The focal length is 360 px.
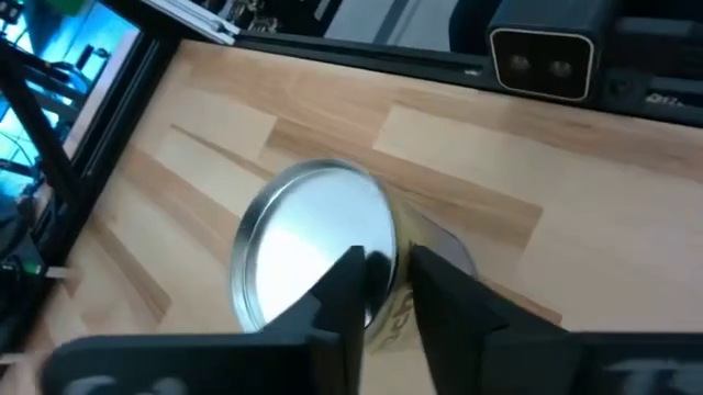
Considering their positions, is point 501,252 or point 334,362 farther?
point 501,252

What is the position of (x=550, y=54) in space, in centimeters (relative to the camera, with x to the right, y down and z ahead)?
(7.3, -5.5, 13.1)

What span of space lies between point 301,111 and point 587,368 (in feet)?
0.822

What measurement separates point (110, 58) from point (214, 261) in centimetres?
32.2

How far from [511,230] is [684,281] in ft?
0.210

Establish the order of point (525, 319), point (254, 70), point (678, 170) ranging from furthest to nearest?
point (254, 70) > point (678, 170) > point (525, 319)

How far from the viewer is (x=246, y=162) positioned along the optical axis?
27.9 centimetres

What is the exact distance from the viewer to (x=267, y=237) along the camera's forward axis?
0.408 ft

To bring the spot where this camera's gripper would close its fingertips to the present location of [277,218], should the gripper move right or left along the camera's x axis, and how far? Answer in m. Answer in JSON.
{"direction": "left", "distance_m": 0.037}

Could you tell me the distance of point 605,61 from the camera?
0.134m

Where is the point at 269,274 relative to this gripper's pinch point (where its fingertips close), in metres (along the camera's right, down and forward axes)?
(-0.039, 0.006, 0.010)

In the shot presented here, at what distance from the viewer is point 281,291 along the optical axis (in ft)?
0.377

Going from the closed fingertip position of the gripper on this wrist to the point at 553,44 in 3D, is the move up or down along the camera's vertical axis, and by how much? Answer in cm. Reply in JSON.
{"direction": "up", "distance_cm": 7.5}

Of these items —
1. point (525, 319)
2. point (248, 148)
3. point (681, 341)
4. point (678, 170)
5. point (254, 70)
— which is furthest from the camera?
point (254, 70)

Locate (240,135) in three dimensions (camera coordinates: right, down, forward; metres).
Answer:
(-0.095, -0.054, 0.293)

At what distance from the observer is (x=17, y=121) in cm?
37.3

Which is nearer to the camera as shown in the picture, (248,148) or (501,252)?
(501,252)

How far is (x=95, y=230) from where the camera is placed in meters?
0.369

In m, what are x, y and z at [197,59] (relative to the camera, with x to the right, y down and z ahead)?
(-0.162, -0.145, 0.362)

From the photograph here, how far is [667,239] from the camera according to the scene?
0.140 meters

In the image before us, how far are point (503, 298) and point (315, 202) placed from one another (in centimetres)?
6.6

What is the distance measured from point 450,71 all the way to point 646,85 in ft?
0.306

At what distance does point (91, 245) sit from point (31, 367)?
13.4 centimetres

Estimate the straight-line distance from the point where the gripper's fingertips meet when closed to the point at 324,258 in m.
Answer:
0.020

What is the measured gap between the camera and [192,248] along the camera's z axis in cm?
28.3

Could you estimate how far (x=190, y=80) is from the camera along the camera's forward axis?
14.06 inches
